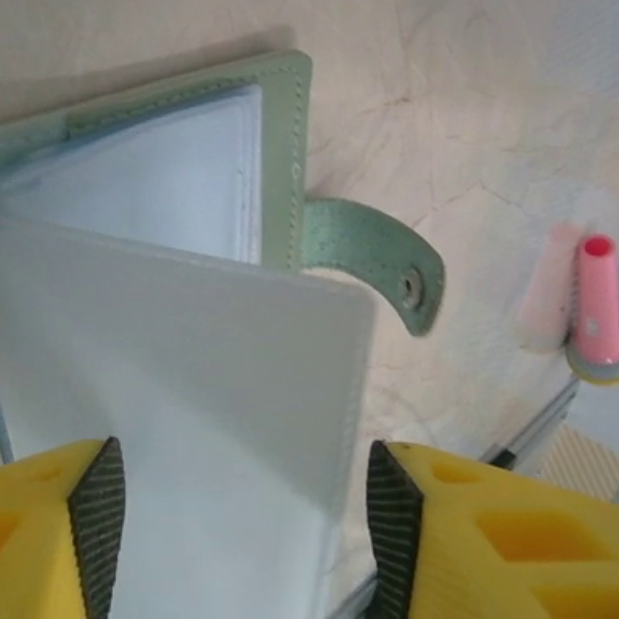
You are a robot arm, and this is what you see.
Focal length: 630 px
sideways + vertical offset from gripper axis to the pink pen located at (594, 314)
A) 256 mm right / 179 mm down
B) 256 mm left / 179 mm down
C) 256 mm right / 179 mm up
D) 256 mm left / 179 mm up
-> A)
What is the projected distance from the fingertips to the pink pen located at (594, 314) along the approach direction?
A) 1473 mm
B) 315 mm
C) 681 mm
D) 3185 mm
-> B)
